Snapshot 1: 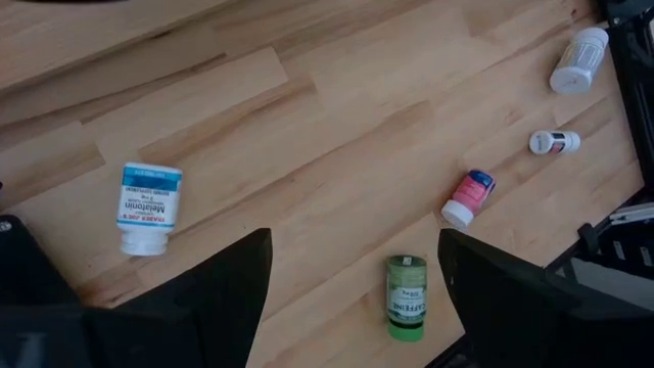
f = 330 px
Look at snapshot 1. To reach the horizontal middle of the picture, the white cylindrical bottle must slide right.
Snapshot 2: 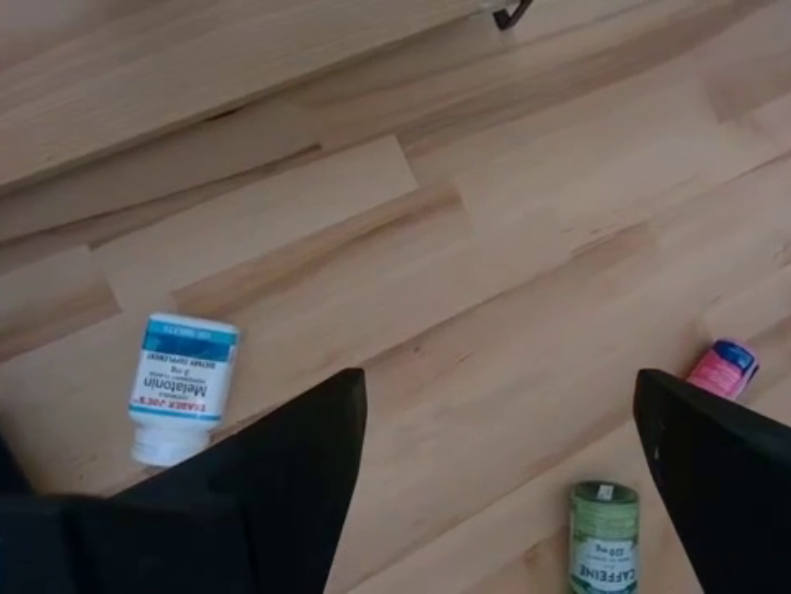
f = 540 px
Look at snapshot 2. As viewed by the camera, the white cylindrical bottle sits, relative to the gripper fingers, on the left.
